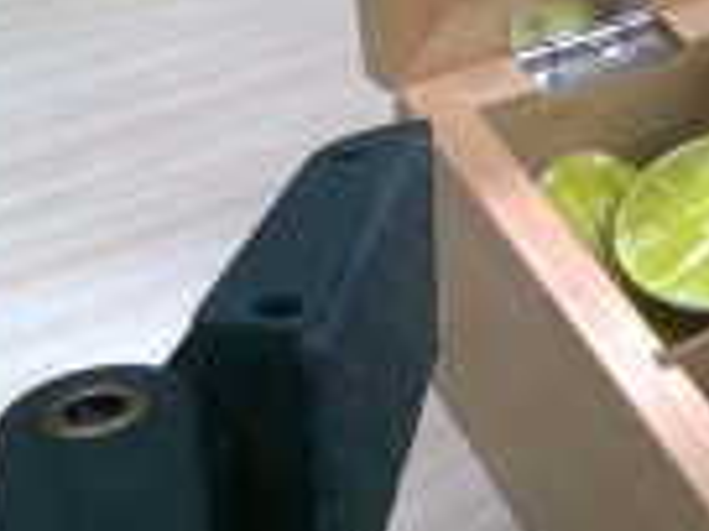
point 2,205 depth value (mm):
311
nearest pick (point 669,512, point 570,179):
point 669,512
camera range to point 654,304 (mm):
225
